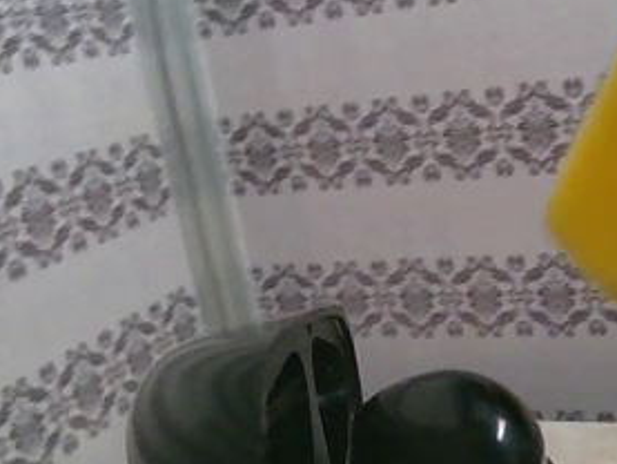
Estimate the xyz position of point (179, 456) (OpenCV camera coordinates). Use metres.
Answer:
(-0.009, 0.017, 0.067)

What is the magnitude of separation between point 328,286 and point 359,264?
39mm

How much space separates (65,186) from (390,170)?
0.242 m

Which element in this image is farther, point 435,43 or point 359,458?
point 435,43

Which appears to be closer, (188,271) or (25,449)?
(25,449)

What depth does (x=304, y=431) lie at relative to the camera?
7.2cm

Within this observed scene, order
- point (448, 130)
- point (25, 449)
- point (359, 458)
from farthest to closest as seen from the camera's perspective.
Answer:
point (448, 130) → point (25, 449) → point (359, 458)

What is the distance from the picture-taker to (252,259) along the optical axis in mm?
791

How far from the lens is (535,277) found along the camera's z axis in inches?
26.33

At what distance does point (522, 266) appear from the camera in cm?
67.2

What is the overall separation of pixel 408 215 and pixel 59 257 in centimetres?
26.3

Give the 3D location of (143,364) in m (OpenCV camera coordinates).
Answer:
(-0.129, 0.106, 0.726)

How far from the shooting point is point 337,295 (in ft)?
2.495

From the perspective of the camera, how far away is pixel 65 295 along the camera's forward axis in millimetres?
662

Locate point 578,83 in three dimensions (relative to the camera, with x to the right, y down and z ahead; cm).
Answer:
(19.3, -10.7, 61.2)

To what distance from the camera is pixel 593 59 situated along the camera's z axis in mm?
601

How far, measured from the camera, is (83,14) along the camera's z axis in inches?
27.29

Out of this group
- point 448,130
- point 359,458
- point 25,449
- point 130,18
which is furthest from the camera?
point 130,18

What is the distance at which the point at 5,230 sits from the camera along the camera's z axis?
621 mm

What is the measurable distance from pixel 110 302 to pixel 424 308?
0.810 feet

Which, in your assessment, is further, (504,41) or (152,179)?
(152,179)

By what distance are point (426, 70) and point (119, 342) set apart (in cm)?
31.6

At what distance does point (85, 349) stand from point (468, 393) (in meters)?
0.633
